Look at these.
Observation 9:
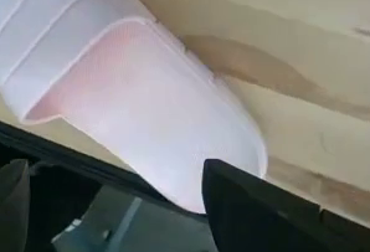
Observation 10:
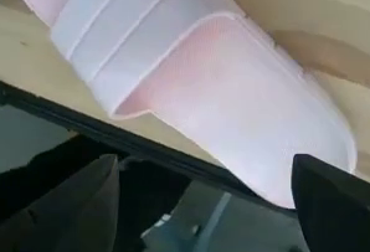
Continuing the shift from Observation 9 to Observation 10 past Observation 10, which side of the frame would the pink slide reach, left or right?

right

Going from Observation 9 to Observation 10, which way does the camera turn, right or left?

left

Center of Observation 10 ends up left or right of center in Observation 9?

left

